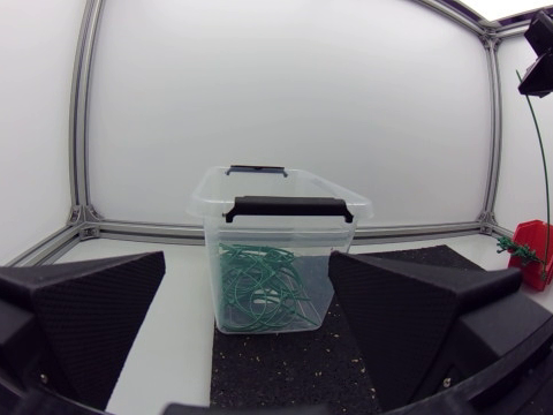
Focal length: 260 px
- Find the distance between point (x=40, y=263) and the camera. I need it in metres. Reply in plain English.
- 0.340 m.
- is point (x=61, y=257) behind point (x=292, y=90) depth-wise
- no
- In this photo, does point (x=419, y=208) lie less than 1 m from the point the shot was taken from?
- yes
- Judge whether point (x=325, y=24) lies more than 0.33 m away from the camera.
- yes
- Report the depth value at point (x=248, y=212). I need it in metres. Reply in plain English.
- I'd say 0.226 m.
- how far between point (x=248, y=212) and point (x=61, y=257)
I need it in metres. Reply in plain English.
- Looks like 0.474 m.
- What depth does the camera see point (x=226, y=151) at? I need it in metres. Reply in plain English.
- Around 0.596 m.
